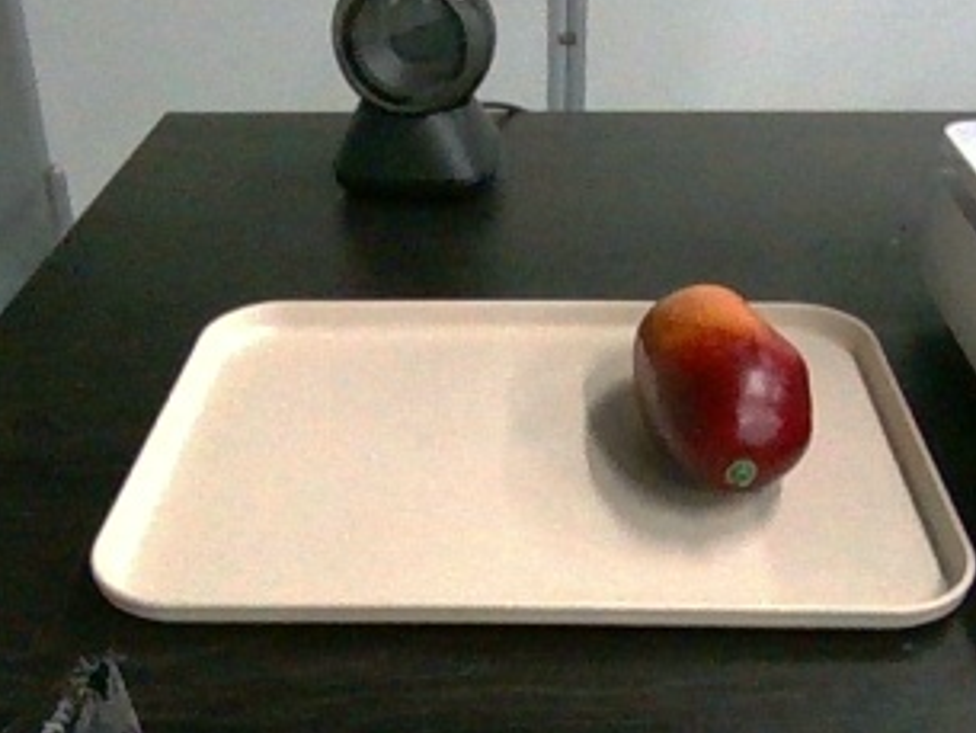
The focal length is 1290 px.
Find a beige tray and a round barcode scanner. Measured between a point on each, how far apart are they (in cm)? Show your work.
Beige tray: pixel (350, 459), depth ≈ 51.4 cm
Round barcode scanner: pixel (414, 17), depth ≈ 71.6 cm
Offset across the image ≈ 23.8 cm
Depth offset = 71.6 - 51.4 = 20.2 cm
Straight-line distance = √(offset across the image² + depth offset²) = √(23.8² + 20.2²) = 31.2 cm
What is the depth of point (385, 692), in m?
0.405
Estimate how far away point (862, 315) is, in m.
0.614
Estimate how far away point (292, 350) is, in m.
0.592
